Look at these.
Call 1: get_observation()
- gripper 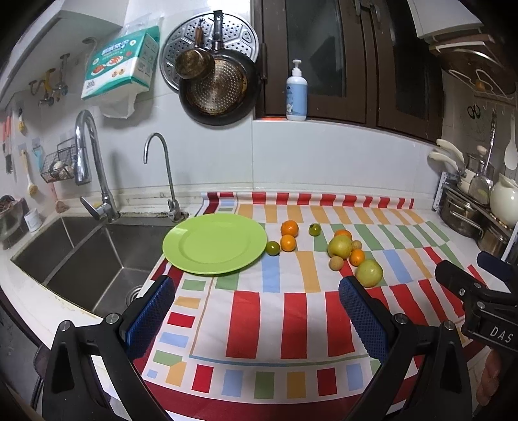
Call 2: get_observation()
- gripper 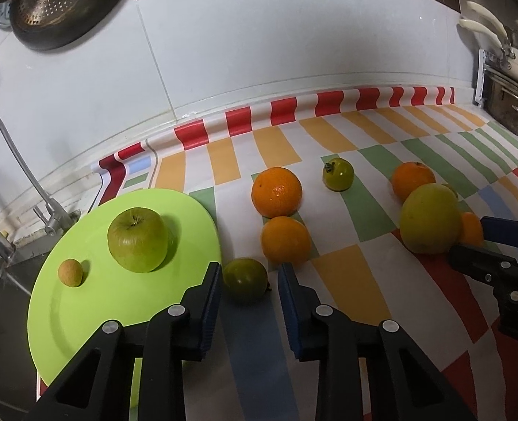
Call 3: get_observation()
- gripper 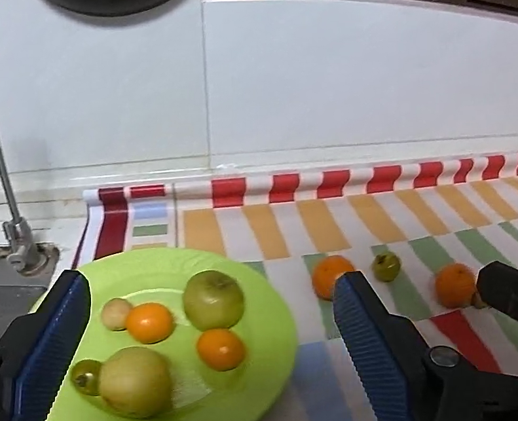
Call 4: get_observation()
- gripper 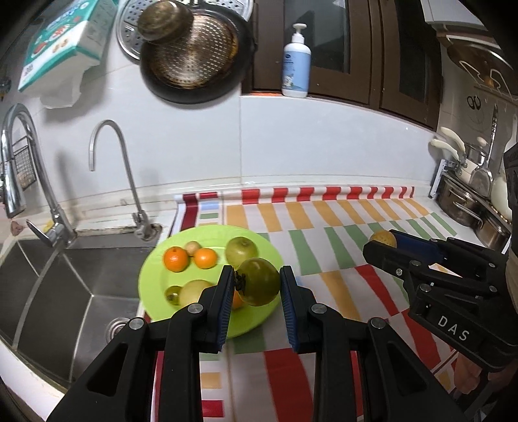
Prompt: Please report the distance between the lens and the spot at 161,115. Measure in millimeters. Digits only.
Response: 340

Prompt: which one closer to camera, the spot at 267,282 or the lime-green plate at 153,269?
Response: spot at 267,282

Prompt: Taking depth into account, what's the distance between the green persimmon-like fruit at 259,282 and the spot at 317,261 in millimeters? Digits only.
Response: 242

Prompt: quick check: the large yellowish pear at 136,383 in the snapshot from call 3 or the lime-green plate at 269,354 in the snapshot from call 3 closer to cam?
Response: large yellowish pear

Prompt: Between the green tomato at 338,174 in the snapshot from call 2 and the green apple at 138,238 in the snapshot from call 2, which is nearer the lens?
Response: green apple

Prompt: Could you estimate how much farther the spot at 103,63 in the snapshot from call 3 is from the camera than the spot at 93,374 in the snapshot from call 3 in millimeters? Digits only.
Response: 156

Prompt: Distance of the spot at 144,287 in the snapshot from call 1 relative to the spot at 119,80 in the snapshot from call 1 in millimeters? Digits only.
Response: 511

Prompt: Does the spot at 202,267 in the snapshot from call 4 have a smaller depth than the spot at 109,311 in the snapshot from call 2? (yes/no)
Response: No.

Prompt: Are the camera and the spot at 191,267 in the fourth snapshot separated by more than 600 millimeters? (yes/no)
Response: No.

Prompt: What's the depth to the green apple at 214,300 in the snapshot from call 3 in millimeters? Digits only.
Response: 299

